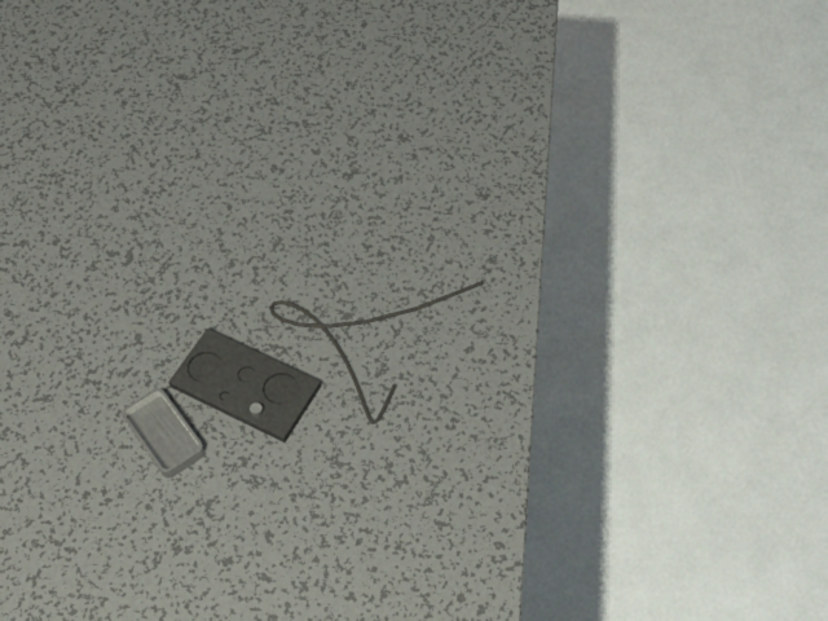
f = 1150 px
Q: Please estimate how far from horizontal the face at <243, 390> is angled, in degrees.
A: 1 deg.
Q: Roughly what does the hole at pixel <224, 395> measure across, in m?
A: 0.010 m.
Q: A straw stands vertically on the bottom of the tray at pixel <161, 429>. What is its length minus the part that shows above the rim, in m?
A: 0.011 m.
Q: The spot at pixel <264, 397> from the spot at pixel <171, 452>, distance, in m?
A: 0.098 m.
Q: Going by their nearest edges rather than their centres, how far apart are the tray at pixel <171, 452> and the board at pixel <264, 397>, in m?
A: 0.011 m.
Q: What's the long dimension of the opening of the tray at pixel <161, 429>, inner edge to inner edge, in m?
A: 0.075 m.
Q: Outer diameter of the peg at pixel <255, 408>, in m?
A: 0.011 m.
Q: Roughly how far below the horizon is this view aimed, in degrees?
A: 58 deg.
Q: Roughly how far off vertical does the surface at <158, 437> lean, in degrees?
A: 90 deg.
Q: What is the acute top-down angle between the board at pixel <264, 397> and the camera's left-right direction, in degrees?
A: 28 deg.
